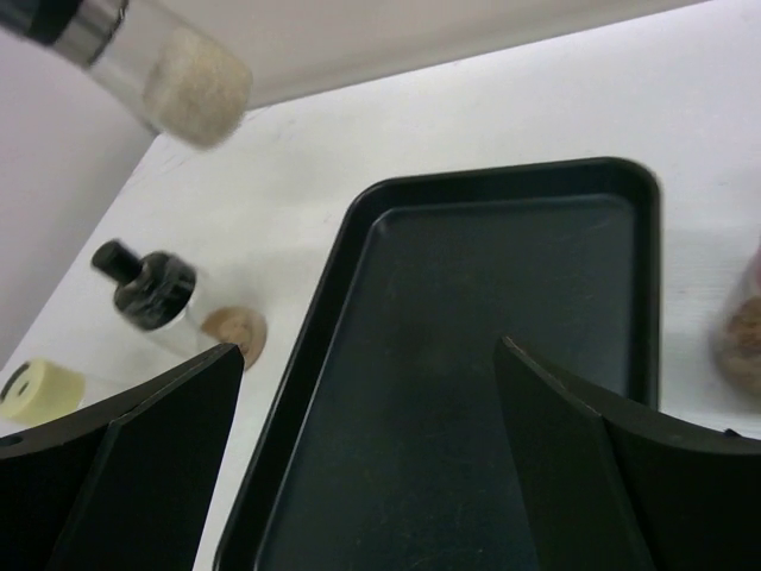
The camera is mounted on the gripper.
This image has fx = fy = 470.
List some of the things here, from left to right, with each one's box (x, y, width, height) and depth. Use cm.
clear jar: [0, 358, 130, 70], 32.7 cm
clear jar: [89, 0, 164, 149], 22.5 cm
clear jar: [92, 240, 174, 129], 33.3 cm
black tray: [218, 158, 442, 413], 30.9 cm

